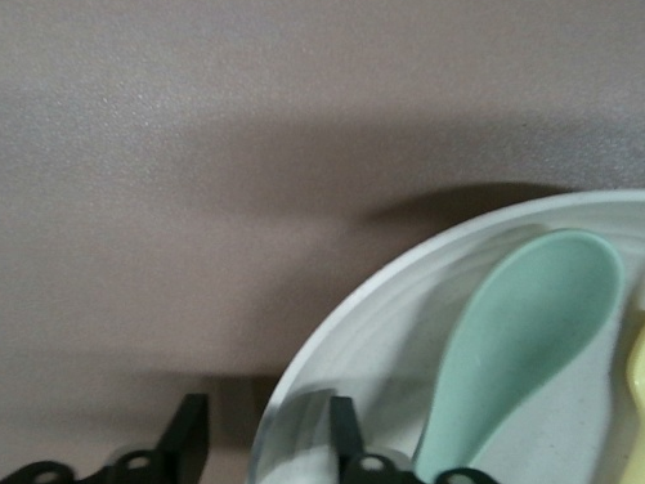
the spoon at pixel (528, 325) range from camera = 144 mm
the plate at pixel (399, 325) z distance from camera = 156 mm
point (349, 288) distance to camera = 158 mm
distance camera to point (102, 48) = 143 mm
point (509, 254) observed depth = 140 mm
